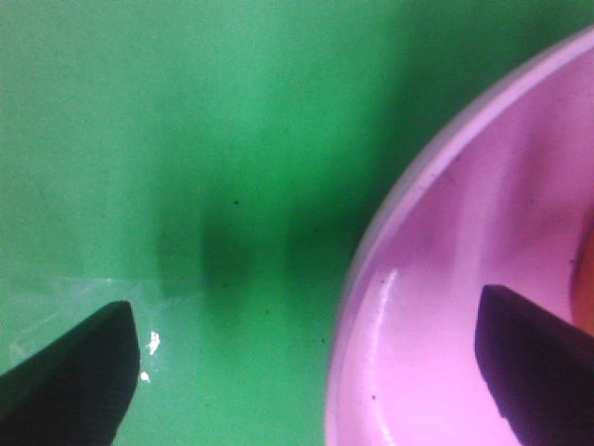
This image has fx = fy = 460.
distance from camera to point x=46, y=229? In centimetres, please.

12.7

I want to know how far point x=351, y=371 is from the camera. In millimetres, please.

140

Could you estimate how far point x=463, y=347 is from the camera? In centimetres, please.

14.2

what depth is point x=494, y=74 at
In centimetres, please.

12.2

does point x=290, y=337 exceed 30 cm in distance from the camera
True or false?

false

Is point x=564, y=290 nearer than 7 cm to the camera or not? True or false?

false

